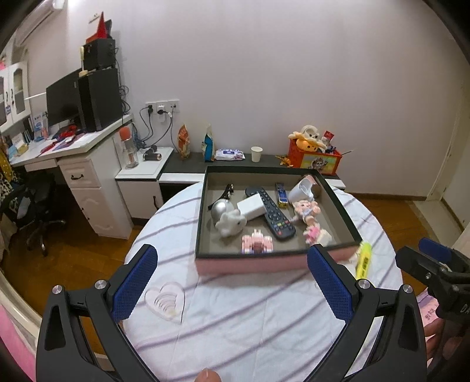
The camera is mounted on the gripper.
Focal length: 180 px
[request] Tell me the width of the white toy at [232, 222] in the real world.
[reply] 49 mm
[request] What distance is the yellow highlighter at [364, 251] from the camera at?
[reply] 271 mm
